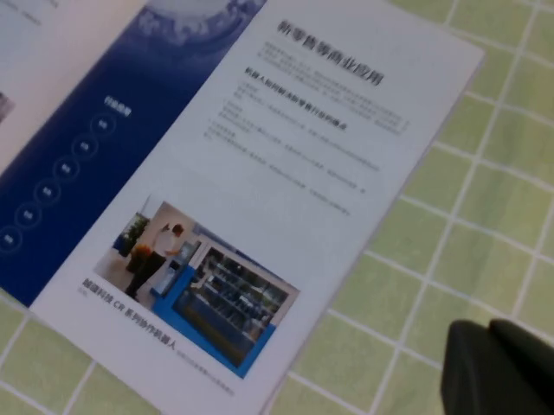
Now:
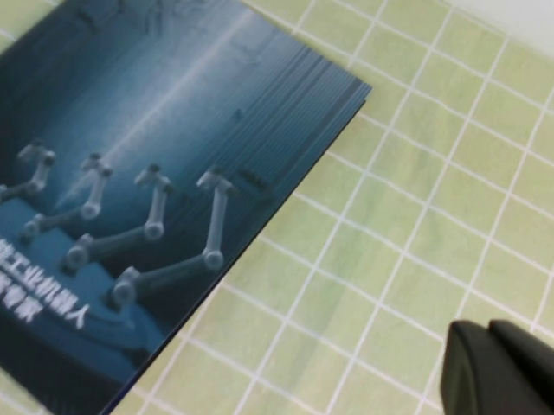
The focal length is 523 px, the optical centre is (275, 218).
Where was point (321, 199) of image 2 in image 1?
[454, 141]
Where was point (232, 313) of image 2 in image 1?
[366, 275]
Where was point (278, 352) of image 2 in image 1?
[422, 314]
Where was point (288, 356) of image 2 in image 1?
[434, 318]
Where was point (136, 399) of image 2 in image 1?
[276, 370]
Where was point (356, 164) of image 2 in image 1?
[492, 97]
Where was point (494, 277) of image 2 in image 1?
out of view
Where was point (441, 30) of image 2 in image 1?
out of view
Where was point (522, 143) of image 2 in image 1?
out of view
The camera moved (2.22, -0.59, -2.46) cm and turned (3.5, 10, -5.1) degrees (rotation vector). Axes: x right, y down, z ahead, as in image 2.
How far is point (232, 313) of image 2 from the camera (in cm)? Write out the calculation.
Same point in image 1: (366, 275)
Lens distortion: small
Corrected for the turn = (366, 275) rotated by (-3.5, -10, 5.1) degrees = (268, 310)
Disparity in x = 268 - 232 = 36 px
Pixels from centre = 268 - 275 = -7 px
Depth = (focal length * move right - pixels from centre * move ahead) / disparity = (523 * 2.22 - (-7) * (-2.46)) / 36 = (1161.06 - 17.22) / 36 = 1143.84 / 36 = 31.8 cm
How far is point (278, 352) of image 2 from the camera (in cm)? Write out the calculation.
Same point in image 1: (422, 314)
Lens distortion: small
Corrected for the turn = (422, 314) rotated by (-3.5, -10, 5.1) degrees = (318, 352)
Disparity in x = 318 - 278 = 40 px
Pixels from centre = 318 - 275 = 43 px
Depth = (focal length * move right - pixels from centre * move ahead) / disparity = (523 * 2.22 - 43 * (-2.46)) / 40 = (1161.06 - (-105.78)) / 40 = 1266.84 / 40 = 31.7 cm
